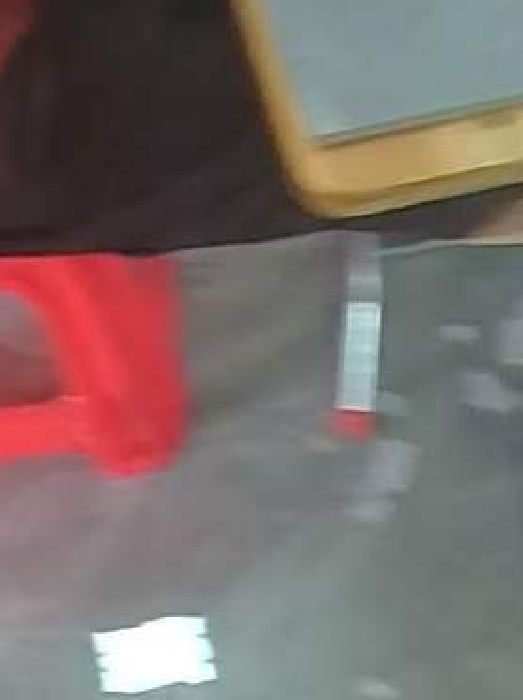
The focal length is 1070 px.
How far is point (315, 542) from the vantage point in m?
1.18

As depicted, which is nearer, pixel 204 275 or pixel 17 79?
pixel 17 79

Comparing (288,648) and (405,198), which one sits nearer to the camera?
(405,198)

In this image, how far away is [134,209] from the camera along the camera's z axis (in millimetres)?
772

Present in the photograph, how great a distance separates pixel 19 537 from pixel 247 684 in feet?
0.95

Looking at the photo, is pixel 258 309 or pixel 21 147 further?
pixel 258 309

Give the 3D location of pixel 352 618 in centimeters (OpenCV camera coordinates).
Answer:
(9.6, 28.2, 113.4)

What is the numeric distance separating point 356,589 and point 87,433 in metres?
0.33

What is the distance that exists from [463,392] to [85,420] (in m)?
0.45

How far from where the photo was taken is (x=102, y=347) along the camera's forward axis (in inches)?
41.19

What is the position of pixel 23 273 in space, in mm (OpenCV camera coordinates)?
(-200, -64, 896)

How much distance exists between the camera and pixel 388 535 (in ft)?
3.85

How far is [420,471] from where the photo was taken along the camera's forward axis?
3.974 ft

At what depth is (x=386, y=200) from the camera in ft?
1.67

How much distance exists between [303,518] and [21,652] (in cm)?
32.9

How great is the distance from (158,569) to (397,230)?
0.44 metres

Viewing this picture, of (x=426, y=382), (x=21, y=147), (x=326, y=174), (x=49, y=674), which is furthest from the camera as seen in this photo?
(x=426, y=382)

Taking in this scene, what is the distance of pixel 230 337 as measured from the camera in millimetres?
1264

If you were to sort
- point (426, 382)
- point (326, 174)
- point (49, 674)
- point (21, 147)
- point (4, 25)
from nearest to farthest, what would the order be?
point (326, 174) → point (4, 25) → point (21, 147) → point (49, 674) → point (426, 382)

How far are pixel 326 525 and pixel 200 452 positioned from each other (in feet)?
0.54

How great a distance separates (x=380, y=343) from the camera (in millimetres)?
1217

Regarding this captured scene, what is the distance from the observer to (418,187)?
503 millimetres

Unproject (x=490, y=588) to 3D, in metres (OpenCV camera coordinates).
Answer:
(0.243, 0.253, 1.143)
